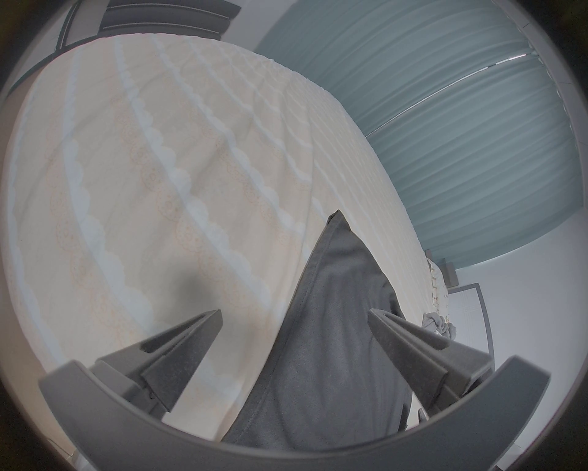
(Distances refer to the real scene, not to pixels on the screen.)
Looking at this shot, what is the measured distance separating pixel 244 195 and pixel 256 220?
2.8 cm

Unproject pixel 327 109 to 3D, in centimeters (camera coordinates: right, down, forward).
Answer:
(14.1, -52.1, 54.1)

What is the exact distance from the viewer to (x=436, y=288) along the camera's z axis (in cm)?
92.8

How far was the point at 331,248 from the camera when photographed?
0.204m

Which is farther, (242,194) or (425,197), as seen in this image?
(425,197)

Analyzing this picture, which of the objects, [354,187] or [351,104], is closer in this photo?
[354,187]

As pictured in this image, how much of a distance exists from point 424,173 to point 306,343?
63.77 inches

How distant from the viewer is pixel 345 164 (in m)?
0.389

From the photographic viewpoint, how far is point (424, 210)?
1.236 metres

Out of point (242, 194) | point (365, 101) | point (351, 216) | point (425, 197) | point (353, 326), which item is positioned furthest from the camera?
point (425, 197)

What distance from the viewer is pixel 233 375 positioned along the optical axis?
0.092 meters

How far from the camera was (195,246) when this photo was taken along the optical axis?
109 millimetres

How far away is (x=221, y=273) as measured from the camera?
0.116 metres

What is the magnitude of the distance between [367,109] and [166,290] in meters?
1.638

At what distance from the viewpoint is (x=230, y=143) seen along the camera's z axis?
0.158 metres

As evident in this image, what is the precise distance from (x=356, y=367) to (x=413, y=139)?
158.5 centimetres

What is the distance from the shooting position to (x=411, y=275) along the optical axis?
1.756ft

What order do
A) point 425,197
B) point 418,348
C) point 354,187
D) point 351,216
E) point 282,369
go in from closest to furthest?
point 418,348 → point 282,369 → point 351,216 → point 354,187 → point 425,197

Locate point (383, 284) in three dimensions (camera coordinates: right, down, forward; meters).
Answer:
(0.176, 0.094, 0.279)

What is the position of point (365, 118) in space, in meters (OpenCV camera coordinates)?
(0.623, -1.007, 1.103)

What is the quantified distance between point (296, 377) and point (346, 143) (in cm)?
60.5

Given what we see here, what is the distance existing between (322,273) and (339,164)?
11.38 inches

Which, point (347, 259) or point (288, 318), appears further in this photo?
point (347, 259)
